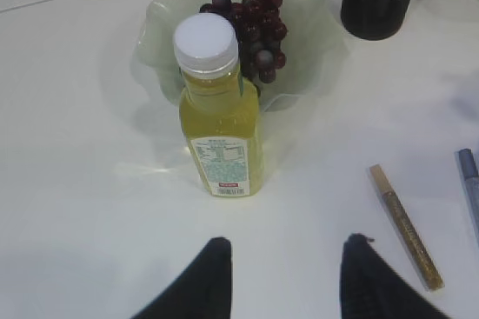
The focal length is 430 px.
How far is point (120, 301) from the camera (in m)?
0.389
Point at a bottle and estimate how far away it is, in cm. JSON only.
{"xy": [219, 116], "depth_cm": 31.4}
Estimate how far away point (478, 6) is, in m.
0.557
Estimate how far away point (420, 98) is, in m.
0.490
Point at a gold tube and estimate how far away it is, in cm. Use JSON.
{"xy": [406, 226], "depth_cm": 40.9}
